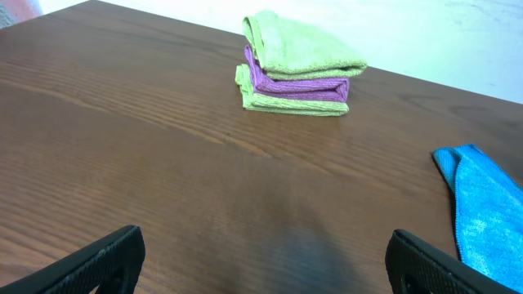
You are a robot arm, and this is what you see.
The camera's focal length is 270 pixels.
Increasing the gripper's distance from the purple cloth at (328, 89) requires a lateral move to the left.
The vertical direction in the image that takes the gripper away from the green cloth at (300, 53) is down.
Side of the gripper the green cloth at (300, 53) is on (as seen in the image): right
